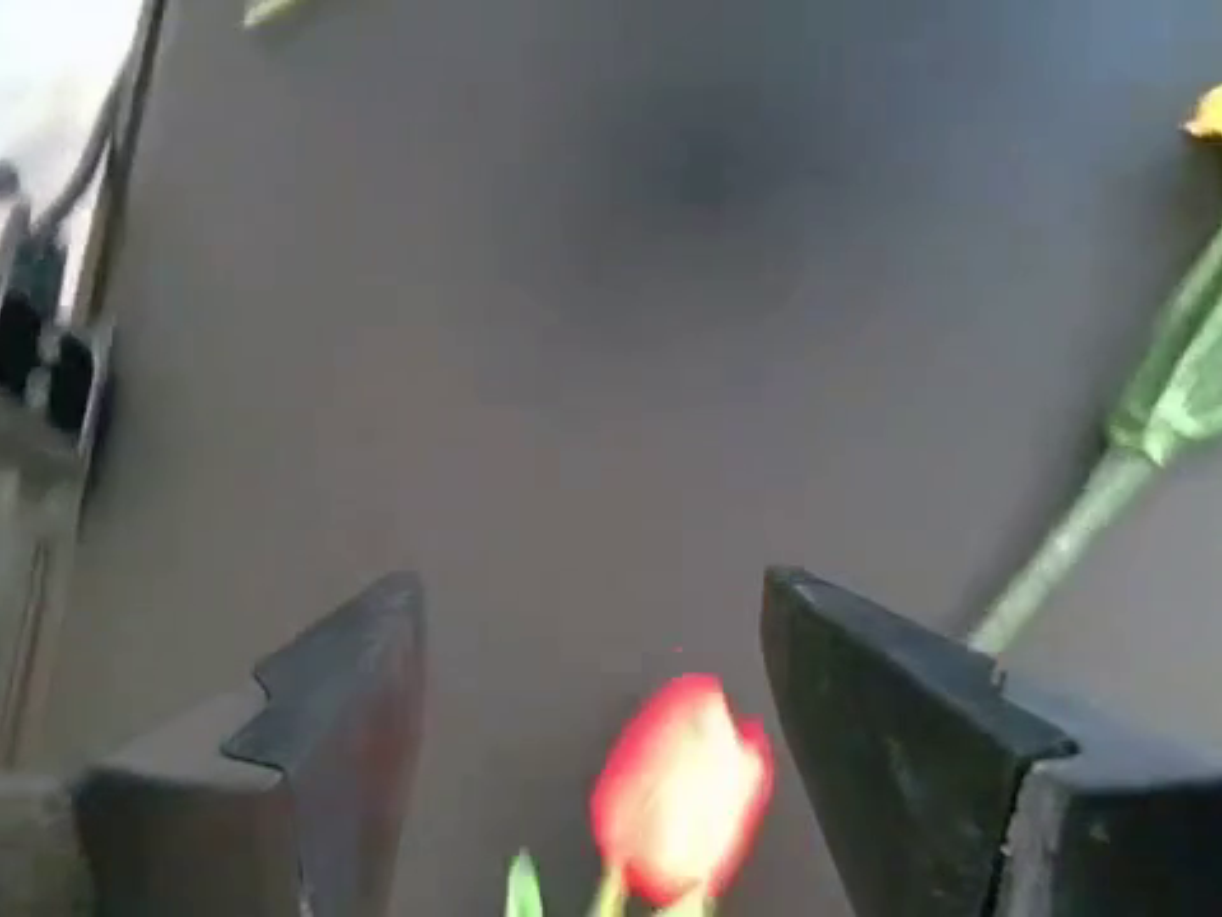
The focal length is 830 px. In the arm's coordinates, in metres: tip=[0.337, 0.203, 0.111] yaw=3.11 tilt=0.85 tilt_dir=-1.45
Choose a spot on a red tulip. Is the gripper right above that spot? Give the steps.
Red tulip: pixel (686, 780)
Going straight down, the gripper lands at: (651, 727)
Offset right in the image ≈ 0.007 m
Offset up in the image ≈ -0.012 m
Image right, in the arm's axes = (cos(yaw), sin(yaw)) = (cos(3.11), sin(3.11)) = (-1.000, 0.032)
Image up, in the arm's axes = (-sin(yaw), cos(yaw)) = (-0.032, -1.000)
Move = offset right * image right + offset up * image up = 0.007 * (-1.000, 0.032) + (-0.012) * (-0.032, -1.000) = (-0.007, 0.012) m
New position = tip + move = (0.337, 0.203) + (-0.007, 0.012) = (0.330, 0.215) m
Distance to move = sqrt((-0.007)^2 + 0.012^2) = 0.014 m
Lined up (within 0.02 m)? 0.014 < 0.02, so yes
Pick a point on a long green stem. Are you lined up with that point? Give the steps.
Long green stem: pixel (1126, 469)
Going straight down, the gripper lands at: (651, 727)
Offset right in the image ≈ 0.134 m
Offset up in the image ≈ 0.070 m
Image right, in the arm's axes = (cos(yaw), sin(yaw)) = (cos(3.11), sin(3.11)) = (-1.000, 0.032)
Image up, in the arm's axes = (-sin(yaw), cos(yaw)) = (-0.032, -1.000)
Move = offset right * image right + offset up * image up = 0.134 * (-1.000, 0.032) + 0.070 * (-0.032, -1.000) = (-0.136, -0.066) m
New position = tip + move = (0.337, 0.203) + (-0.136, -0.066) = (0.201, 0.137) m
Distance to move = sqrt((-0.136)^2 + (-0.066)^2) = 0.151 m
Lined up (within 0.02 m)? 0.151 >= 0.02, so no
